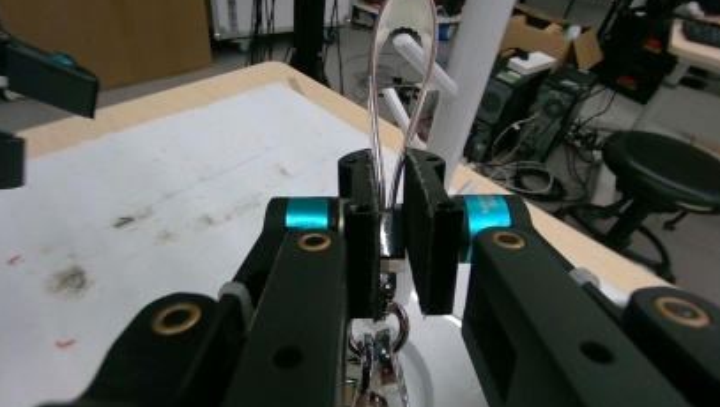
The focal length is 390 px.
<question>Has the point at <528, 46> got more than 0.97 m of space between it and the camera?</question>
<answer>Yes.</answer>
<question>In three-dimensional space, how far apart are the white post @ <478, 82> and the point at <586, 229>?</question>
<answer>1.25 m.</answer>
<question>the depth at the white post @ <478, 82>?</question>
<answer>0.18 m.</answer>
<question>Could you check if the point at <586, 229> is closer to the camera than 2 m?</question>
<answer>Yes.</answer>
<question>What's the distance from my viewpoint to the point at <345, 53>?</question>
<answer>2.30 m.</answer>
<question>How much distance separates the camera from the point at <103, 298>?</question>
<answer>0.29 m.</answer>
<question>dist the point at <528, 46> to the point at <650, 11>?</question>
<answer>0.60 m.</answer>
